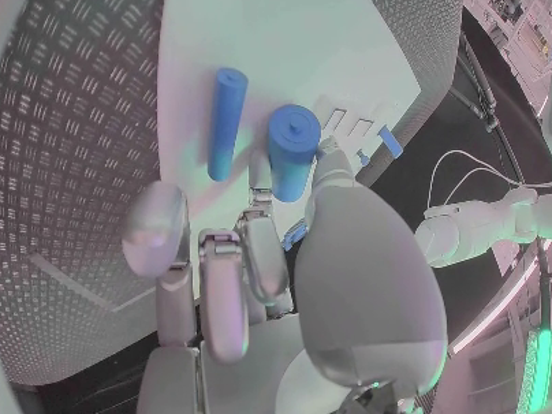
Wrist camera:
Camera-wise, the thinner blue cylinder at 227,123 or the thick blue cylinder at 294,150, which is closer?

The thinner blue cylinder, by the look of it.

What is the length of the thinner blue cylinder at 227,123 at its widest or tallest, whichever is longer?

Roughly 0.048 metres.

